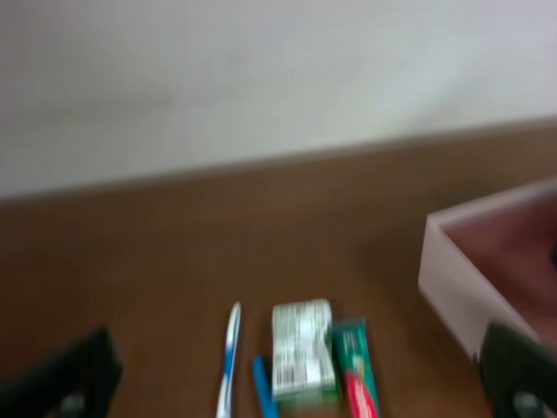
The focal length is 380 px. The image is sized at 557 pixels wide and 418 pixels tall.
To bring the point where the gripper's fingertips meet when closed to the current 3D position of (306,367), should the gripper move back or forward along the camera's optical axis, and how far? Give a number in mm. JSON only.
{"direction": "forward", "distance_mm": 209}

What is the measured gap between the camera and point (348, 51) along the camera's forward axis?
544 mm

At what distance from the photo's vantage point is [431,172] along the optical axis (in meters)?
0.541

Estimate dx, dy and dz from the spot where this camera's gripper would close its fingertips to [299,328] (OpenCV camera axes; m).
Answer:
(0.015, 0.073, 0.242)

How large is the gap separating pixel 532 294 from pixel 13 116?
71.9cm

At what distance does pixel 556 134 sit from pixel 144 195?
0.661 metres

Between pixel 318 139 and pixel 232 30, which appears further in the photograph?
pixel 318 139

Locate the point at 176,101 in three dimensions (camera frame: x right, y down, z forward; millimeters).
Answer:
(-153, -162, 580)

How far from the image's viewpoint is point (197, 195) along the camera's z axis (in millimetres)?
584

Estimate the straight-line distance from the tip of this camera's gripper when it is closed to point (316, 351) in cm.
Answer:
23.8

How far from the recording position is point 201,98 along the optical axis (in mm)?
578

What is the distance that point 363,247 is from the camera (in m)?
0.444

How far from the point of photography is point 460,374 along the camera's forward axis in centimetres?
31.0

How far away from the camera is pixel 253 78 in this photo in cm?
56.4

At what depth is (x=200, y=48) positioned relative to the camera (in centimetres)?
53.4

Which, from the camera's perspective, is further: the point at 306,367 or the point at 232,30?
the point at 232,30

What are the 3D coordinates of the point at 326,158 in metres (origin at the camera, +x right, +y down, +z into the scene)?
(0.080, -0.083, 0.615)

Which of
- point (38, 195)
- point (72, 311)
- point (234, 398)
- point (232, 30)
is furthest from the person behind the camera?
point (38, 195)

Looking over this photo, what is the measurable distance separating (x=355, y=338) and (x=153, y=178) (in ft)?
1.461

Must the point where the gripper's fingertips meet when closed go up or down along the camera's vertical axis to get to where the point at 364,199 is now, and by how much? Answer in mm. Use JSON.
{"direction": "up", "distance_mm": 48}

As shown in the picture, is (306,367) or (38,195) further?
(38,195)

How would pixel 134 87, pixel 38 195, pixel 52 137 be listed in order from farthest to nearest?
pixel 38 195
pixel 52 137
pixel 134 87

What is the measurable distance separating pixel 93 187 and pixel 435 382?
0.585 metres

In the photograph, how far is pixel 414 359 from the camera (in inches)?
12.91

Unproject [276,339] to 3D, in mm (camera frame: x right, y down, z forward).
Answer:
(-1, 116, 335)

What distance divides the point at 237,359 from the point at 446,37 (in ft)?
1.702

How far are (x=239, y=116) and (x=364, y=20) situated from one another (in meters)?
0.231
